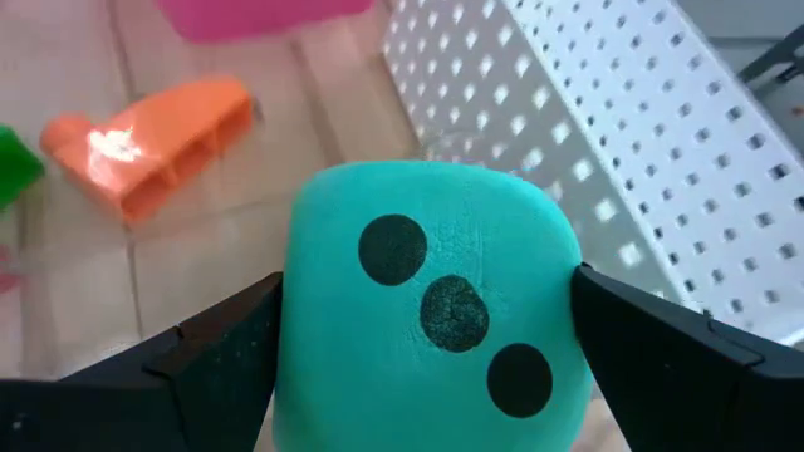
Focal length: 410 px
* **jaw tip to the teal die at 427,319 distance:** 2 cm
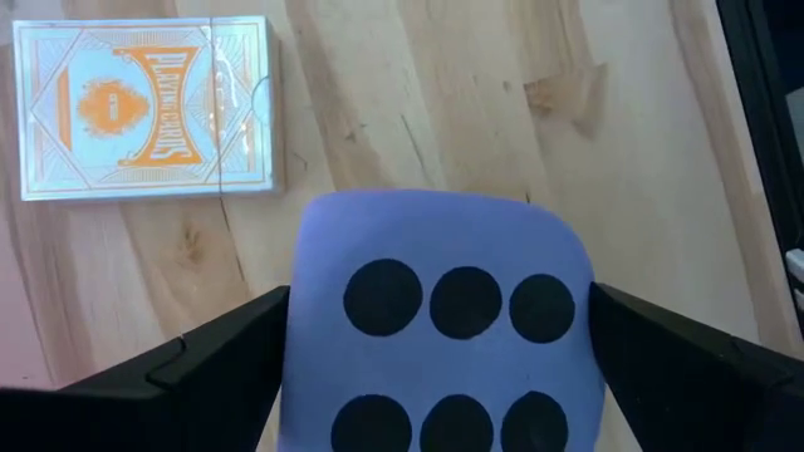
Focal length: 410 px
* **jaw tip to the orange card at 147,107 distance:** 12 cm
